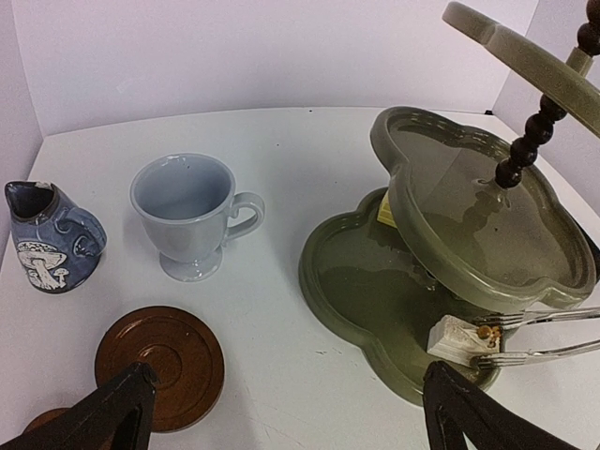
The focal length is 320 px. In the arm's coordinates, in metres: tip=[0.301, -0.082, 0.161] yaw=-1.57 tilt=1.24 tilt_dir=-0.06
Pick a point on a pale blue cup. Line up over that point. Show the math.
Pale blue cup: at (184, 197)
Going straight down, the gripper lands at: (258, 437)
Gap right in the image ≈ -0.087 m
Gap up in the image ≈ 0.192 m
Image right, in the arm's axes = (cos(yaw), sin(yaw)) = (cos(-1.57), sin(-1.57)) = (0.001, -1.000)
Image up, in the arm's axes = (-sin(yaw), cos(yaw)) = (1.000, 0.001)
Move = gap right × image right + gap up × image up = -0.087 × (0.001, -1.000) + 0.192 × (1.000, 0.001) = (0.192, 0.087) m
Target = tip + move = (0.301, -0.082) + (0.192, 0.087) = (0.493, 0.005) m
Distance to move = √(0.192² + 0.087²) = 0.211 m
Lined up before the move (within 0.02 m)? 0.211 ≥ 0.02, so no
